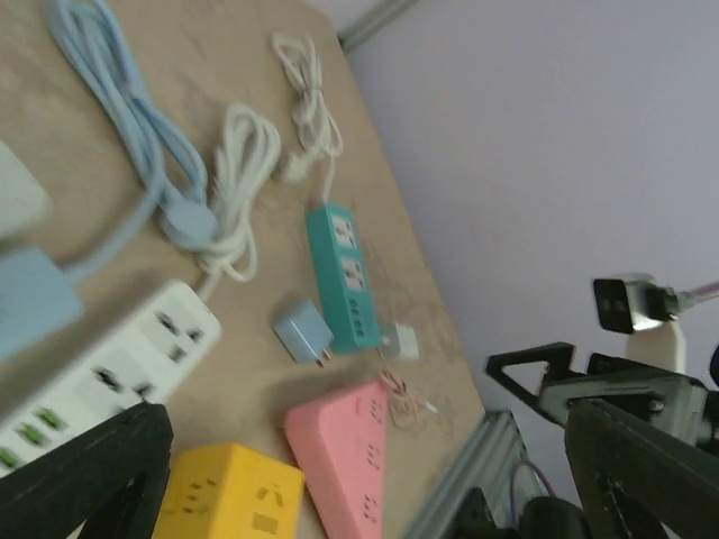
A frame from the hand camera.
From the viewpoint of this photo, the surface at (108,17) is 33.1 centimetres away.
The estimated distance from the surface at (394,446) to the surface at (108,17) is 46.6 centimetres.
Of the surface at (544,43) and the surface at (166,272), the one nearer the lens is the surface at (166,272).
